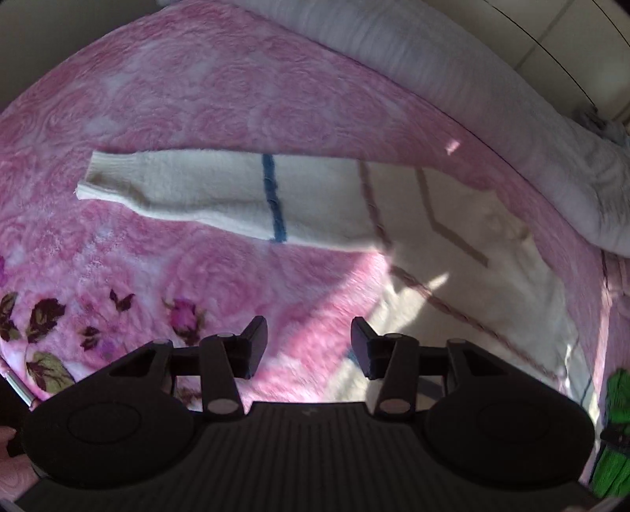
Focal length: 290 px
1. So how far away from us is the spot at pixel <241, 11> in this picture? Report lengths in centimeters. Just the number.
51.1
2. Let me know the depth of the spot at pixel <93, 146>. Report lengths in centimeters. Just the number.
30.7
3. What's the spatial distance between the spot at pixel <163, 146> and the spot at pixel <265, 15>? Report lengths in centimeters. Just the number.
44.6
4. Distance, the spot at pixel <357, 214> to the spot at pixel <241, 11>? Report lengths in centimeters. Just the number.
58.8
